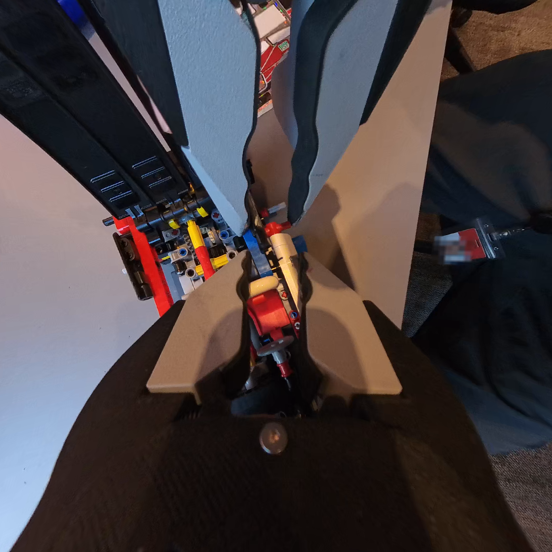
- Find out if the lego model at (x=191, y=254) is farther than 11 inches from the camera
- No.
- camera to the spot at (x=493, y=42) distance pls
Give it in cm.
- I'd say 94.0 centimeters.
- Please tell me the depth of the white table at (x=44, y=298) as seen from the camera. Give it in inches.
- Roughly 7.6 inches from the viewpoint.
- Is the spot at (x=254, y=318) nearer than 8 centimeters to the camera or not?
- No.
